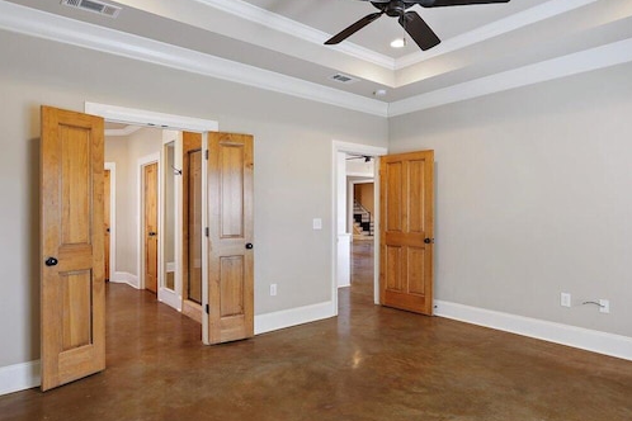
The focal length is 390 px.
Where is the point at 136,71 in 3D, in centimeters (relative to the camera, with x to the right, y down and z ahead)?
(-169, -130, 376)

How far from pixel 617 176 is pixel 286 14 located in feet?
11.8

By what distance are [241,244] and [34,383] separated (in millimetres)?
2139

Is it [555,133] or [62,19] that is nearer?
[62,19]

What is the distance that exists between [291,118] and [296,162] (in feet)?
1.80

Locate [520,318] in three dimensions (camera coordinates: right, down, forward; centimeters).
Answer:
(239, 127, 441)

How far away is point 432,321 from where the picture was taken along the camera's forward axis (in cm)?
495

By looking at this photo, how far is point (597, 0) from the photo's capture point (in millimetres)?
3423

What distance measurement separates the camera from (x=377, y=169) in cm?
591

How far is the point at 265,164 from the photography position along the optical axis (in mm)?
4673

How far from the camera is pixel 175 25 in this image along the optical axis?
3471 millimetres

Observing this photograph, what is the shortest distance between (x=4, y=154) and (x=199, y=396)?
95.7 inches

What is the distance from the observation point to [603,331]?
380 cm

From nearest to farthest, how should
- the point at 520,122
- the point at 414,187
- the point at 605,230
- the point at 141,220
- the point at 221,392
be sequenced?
the point at 221,392 → the point at 605,230 → the point at 520,122 → the point at 414,187 → the point at 141,220

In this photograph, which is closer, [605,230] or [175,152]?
[605,230]

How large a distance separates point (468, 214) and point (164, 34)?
398cm

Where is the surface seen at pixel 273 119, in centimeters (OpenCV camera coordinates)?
(-51, -108, 474)

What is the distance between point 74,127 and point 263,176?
198cm

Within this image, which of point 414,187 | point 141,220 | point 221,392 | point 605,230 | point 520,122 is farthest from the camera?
point 141,220

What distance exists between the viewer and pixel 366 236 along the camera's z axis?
1872cm

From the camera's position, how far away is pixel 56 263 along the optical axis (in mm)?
3069

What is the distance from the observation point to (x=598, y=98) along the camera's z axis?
3914 millimetres

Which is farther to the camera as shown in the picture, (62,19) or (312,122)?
(312,122)
